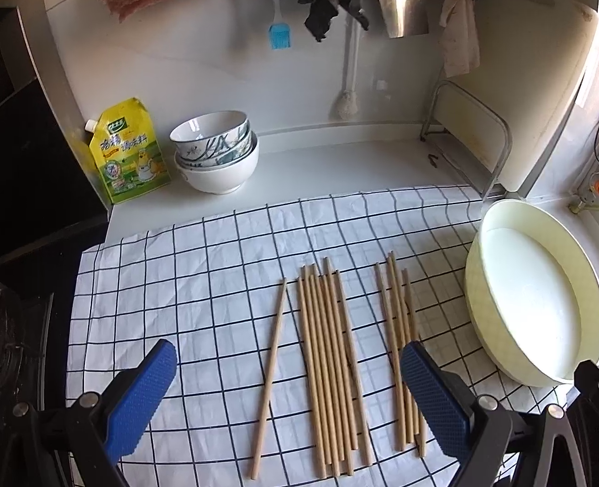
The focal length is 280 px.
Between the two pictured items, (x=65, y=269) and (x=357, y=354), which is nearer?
(x=357, y=354)

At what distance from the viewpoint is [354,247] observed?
0.383 m

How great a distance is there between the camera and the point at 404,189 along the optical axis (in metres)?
0.422

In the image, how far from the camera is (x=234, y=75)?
15.48 inches

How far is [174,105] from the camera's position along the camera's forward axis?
39.9 cm

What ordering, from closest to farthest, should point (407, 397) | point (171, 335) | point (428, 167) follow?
point (407, 397) < point (171, 335) < point (428, 167)

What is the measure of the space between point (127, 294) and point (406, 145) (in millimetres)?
596

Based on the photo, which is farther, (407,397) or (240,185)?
(240,185)

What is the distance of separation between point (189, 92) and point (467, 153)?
565mm

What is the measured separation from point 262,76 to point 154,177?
26.0 cm

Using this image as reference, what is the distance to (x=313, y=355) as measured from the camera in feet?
0.947

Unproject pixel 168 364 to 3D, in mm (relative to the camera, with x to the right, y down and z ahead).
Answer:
(-53, 48, 96)

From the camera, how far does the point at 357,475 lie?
20.6 cm

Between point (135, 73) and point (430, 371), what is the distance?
506 mm

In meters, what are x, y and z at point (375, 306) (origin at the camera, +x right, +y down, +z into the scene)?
(0.094, 0.077, 0.329)

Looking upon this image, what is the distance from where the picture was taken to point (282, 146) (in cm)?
52.1

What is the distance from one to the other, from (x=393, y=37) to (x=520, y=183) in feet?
1.058

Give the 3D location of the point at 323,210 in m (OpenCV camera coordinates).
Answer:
(0.034, -0.047, 0.402)

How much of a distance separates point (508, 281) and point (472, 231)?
4.43 inches

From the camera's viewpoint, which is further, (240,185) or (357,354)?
(240,185)

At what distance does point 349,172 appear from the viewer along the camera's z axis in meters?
0.490

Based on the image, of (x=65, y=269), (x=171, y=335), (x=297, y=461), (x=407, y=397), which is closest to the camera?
(x=297, y=461)

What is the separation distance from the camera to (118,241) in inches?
14.79
